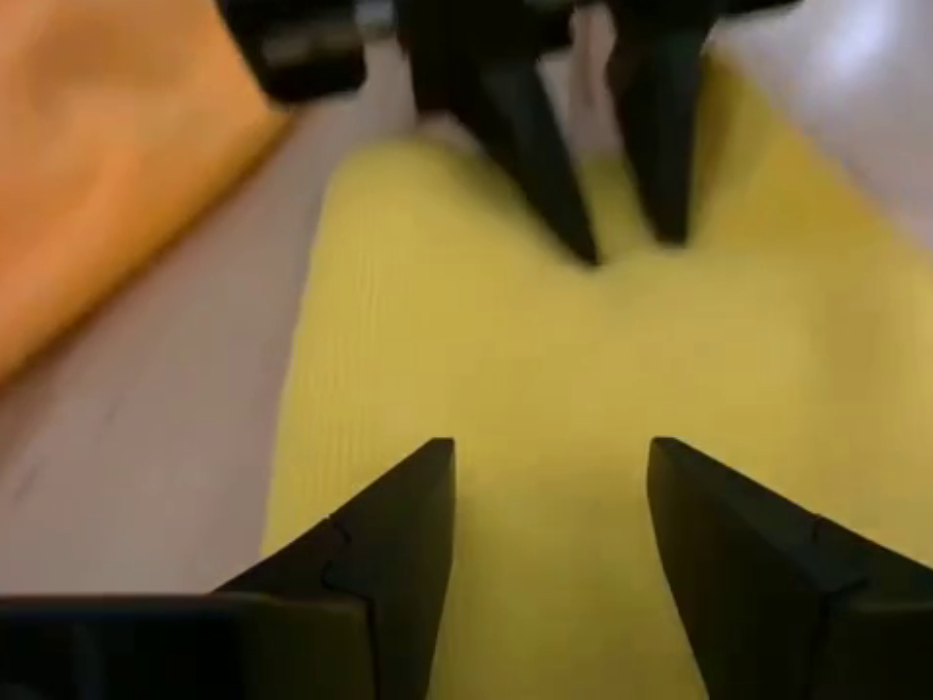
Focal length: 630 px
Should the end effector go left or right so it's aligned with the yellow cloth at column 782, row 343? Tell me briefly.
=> Right, judging by the image.
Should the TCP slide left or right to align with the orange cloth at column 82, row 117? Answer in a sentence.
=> The answer is left.
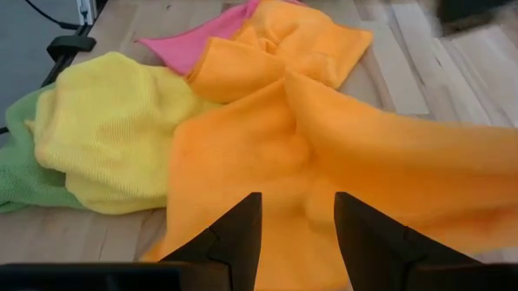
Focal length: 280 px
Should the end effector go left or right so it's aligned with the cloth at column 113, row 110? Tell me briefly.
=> Left, judging by the image.
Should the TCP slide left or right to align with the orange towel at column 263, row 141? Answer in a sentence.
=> The answer is left.
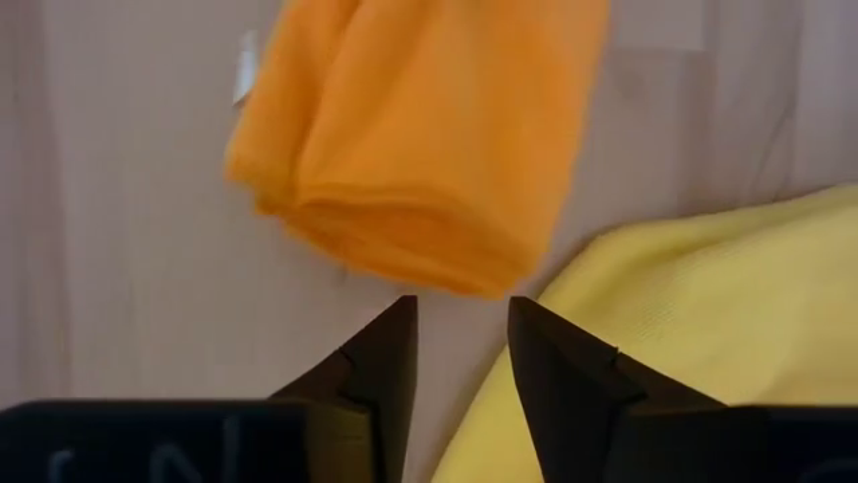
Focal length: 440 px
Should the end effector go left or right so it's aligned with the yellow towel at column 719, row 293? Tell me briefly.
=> Right, judging by the image.
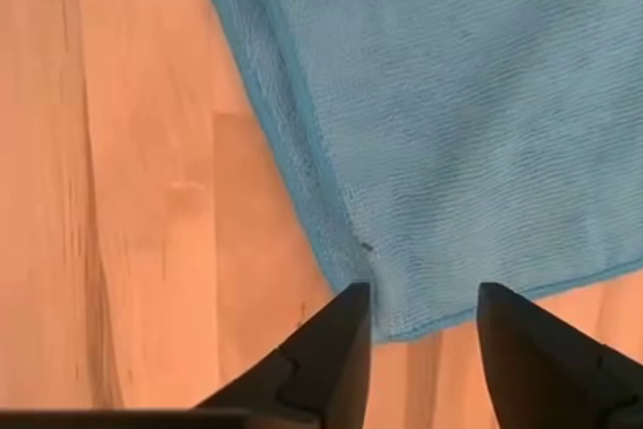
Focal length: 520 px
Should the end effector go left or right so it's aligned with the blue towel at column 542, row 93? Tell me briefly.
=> Right, judging by the image.
